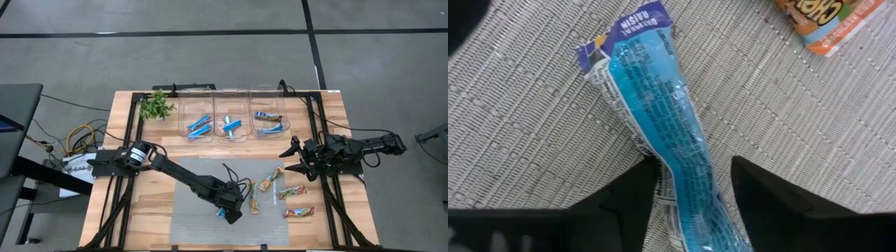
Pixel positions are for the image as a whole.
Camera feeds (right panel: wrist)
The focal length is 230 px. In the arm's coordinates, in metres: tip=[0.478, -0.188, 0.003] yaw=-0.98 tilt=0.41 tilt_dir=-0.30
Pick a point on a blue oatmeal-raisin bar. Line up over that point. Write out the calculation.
Blue oatmeal-raisin bar: pixel (657, 140)
Spot straight below the gripper: (694, 168)
Error right in the image: about -0.022 m
Error up in the image: about 0.017 m
Image right, in the arm's axes = (cos(yaw), sin(yaw)) = (cos(-0.98), sin(-0.98)) = (0.557, -0.830)
Image up, in the arm's axes = (-sin(yaw), cos(yaw)) = (0.830, 0.557)
Move = error right * image right + error up * image up = -0.022 * (0.557, -0.830) + 0.017 * (0.830, 0.557) = (0.002, 0.028) m
Target = tip + move = (0.478, -0.188) + (0.002, 0.028) = (0.480, -0.160) m
Length of the move = sqrt(0.002^2 + 0.028^2) = 0.028 m
Already lined up (within 0.02 m)? 0.028 >= 0.02, so no
